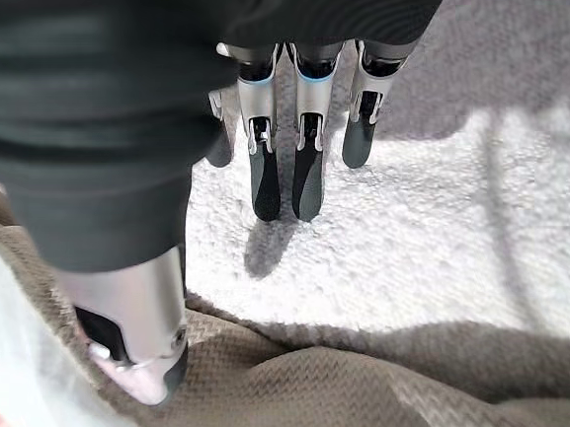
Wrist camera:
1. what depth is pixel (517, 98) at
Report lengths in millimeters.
165 millimetres
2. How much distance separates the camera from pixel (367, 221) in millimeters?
163 millimetres
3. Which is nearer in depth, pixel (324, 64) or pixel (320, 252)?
pixel (324, 64)
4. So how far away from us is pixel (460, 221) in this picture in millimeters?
158 millimetres
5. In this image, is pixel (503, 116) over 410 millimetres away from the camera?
nope
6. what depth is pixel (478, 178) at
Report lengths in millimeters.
161 millimetres
